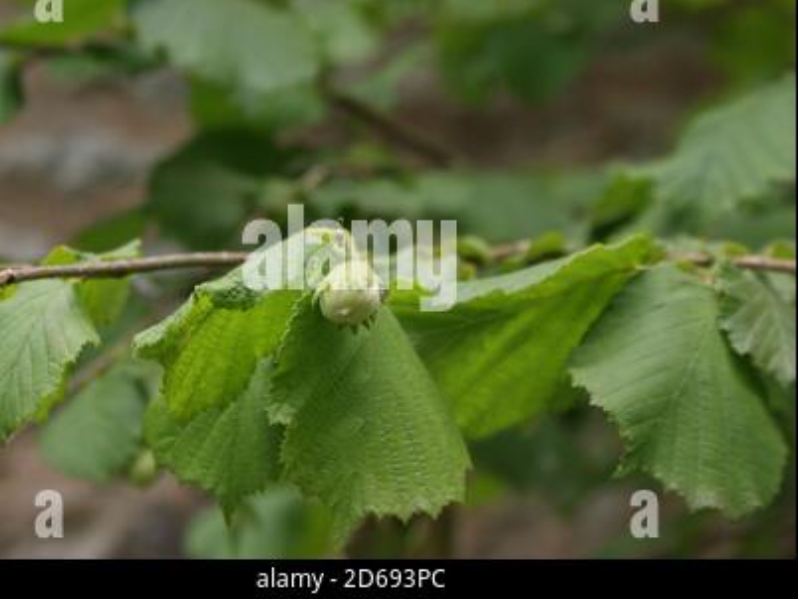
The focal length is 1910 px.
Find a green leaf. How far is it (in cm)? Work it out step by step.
Position in the image: (517, 334)
Edges: (439, 385), (650, 244)
Size in the image = sqrt((650 - 439)**2 + (385 - 244)**2) = 254 px
True size ~ 6.9 cm
Depth = focal length * true size / size in the image = 1910 * 6.9 / 254 = 51.9 cm
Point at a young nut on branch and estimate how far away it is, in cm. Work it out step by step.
Position in the image: (350, 294)
Edges: (332, 320), (368, 264)
Size in the image = sqrt((368 - 332)**2 + (320 - 264)**2) = 67 px
True size ~ 1.5 cm
Depth = focal length * true size / size in the image = 1910 * 1.5 / 67 = 42.8 cm
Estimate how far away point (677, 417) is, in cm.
49.4
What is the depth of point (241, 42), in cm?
72.1
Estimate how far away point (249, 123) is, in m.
0.776
